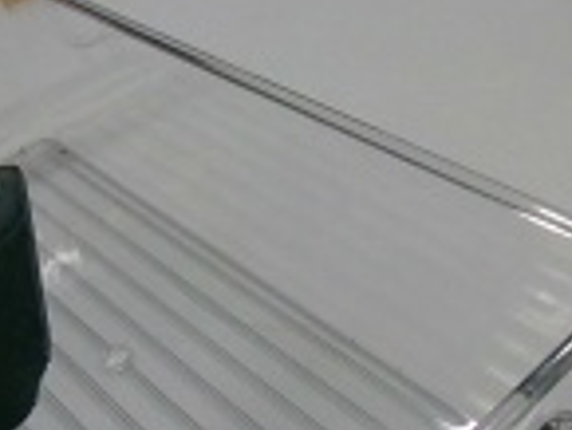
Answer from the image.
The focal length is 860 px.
Compute the norm of the vector from the point at (29, 92) to the point at (254, 9). Report lengths in mm.
Answer: 127
From the camera's point of view, which is nearer: the point at (116, 25) or the point at (262, 21)?
Answer: point at (116, 25)
The point at (29, 92) closer than 200 mm to the lens?
Answer: no
